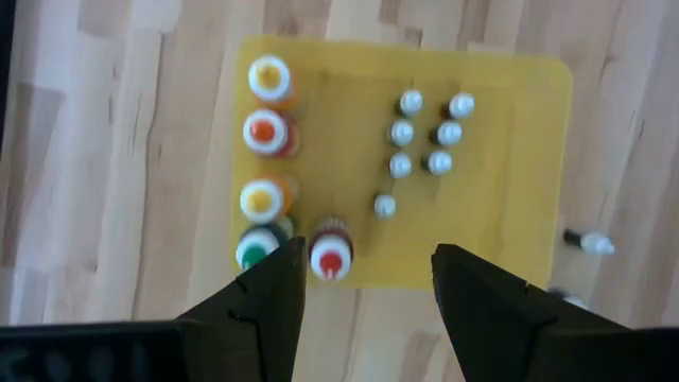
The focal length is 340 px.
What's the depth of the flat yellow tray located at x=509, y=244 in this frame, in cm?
33.7
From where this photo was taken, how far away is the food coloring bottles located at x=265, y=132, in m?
0.220
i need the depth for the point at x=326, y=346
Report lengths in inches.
13.4
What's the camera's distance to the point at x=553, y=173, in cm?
33.2
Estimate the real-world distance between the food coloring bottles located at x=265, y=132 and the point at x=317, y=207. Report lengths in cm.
12.2
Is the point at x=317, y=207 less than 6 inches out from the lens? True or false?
false
